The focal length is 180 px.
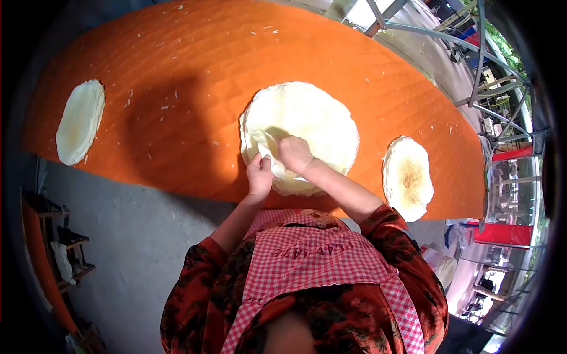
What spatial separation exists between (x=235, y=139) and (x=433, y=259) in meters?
2.470

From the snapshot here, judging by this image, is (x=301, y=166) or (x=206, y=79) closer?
(x=301, y=166)

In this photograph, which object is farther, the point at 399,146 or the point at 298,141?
the point at 399,146

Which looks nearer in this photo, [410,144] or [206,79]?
[206,79]

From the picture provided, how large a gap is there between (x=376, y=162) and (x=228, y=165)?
1.872ft

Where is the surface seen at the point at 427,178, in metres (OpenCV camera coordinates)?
(0.785, 0.001, 0.737)

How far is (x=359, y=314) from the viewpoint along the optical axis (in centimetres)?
14.5

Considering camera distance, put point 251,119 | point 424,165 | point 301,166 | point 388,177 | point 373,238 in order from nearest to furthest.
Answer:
point 373,238, point 301,166, point 251,119, point 388,177, point 424,165

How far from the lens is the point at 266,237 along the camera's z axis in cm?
32.1

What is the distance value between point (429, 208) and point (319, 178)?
0.918 m

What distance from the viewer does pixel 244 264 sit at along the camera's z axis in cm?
27.0

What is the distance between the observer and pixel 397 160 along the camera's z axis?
0.675 metres

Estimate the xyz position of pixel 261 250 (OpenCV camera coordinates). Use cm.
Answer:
(-3.3, 12.2, 28.8)

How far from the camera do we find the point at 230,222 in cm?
39.8

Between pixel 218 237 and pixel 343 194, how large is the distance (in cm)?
29.3

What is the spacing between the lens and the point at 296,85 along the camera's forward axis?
0.569m

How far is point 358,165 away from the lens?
658mm

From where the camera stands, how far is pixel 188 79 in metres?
0.511

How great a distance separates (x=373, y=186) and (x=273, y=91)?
0.521 m

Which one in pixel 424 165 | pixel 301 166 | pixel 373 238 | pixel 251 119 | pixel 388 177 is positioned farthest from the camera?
pixel 424 165

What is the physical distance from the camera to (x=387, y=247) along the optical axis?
0.264 metres

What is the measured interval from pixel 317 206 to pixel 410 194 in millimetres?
498

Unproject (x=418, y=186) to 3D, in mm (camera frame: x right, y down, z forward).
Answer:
(694, 39, 724)
